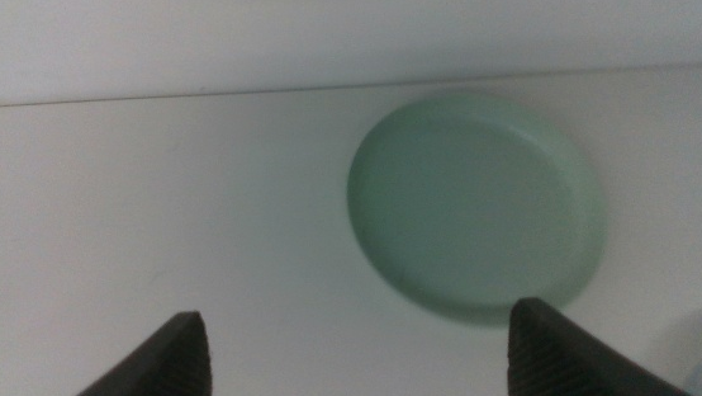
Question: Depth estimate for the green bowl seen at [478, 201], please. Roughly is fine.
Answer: 44 cm

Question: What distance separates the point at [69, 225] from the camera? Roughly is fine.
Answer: 41 cm

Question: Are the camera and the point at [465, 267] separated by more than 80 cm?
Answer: no

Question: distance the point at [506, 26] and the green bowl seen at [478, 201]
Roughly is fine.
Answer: 14 cm

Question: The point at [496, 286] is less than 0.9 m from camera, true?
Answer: yes

